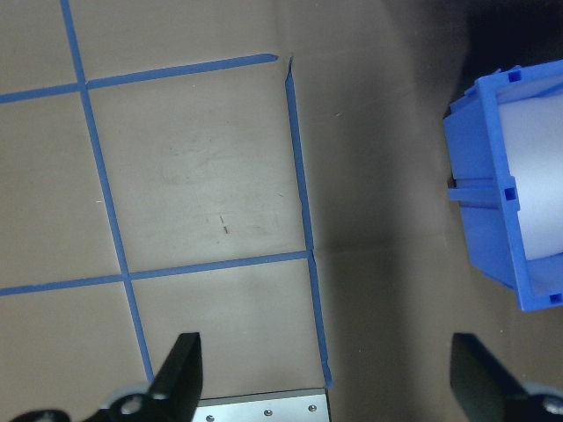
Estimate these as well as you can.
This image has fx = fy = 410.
How far apart are the surface at (476, 275) and the surface at (339, 105) in real space, point to point? Use centimetres.
=> approximately 27.2 cm
Find the distance between the surface at (220, 293) and the surface at (22, 220). Use centimetres.
=> approximately 26.7 cm
How much is the distance from the surface at (114, 178) to the surface at (332, 191)? Use centimetres.
=> approximately 26.8 cm
Camera-to-surface at (114, 178) range? Use centimetres.
=> approximately 50.1 cm
Please tell me the depth of the surface at (377, 339) as seen from the camera. Use centimetres.
=> approximately 53.3 cm
Report the depth value at the surface at (476, 275). Use centimetres.
=> approximately 51.1 cm
